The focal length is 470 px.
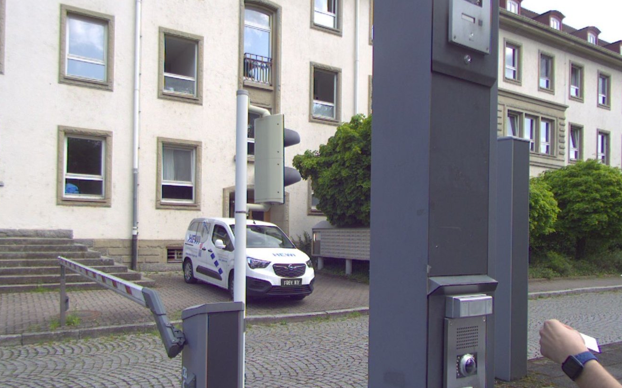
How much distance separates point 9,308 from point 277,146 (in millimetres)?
7343

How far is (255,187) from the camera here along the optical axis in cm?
314

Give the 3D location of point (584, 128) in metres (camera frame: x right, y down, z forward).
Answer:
(16.21, -3.70, 29.71)

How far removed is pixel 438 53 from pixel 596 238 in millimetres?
25482

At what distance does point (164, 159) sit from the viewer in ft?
51.5

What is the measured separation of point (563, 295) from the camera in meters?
13.1

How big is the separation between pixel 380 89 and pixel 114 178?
14271 millimetres

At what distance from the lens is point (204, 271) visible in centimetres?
1108

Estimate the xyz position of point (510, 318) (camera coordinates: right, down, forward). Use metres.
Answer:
(3.59, 2.19, 8.70)

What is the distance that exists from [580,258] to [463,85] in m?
21.0

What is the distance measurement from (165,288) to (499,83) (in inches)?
407

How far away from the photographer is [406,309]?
1050 centimetres

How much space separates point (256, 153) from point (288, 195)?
13.8 inches

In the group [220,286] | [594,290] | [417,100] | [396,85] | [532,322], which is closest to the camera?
[417,100]

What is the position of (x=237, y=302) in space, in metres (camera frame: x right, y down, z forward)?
(-1.58, 2.23, 9.77)

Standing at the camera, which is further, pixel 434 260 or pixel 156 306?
pixel 434 260

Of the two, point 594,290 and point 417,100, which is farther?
point 594,290

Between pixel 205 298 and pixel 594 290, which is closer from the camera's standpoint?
pixel 205 298

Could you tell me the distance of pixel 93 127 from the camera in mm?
13884

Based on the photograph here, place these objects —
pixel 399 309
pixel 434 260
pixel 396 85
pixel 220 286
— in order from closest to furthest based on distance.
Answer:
1. pixel 396 85
2. pixel 399 309
3. pixel 220 286
4. pixel 434 260

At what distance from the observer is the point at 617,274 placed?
1864cm

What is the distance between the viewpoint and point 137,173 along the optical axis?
14.6 meters

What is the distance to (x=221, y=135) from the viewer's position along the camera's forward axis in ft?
53.5
